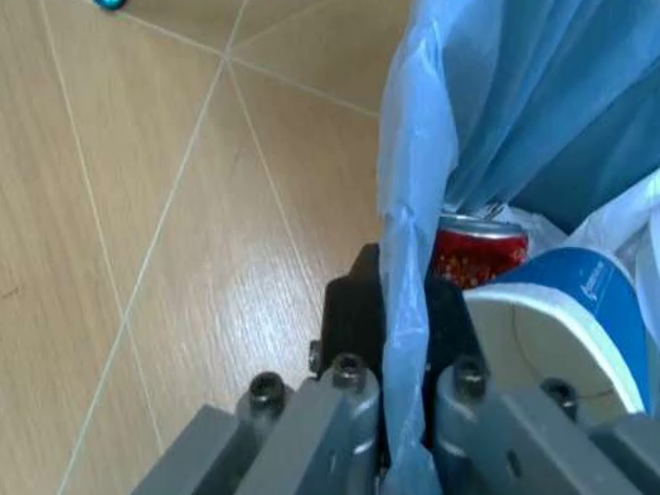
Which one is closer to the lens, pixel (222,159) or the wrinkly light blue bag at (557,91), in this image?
the wrinkly light blue bag at (557,91)

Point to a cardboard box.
not in the image

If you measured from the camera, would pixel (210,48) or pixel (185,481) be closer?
pixel (185,481)

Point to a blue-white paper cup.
(577,312)

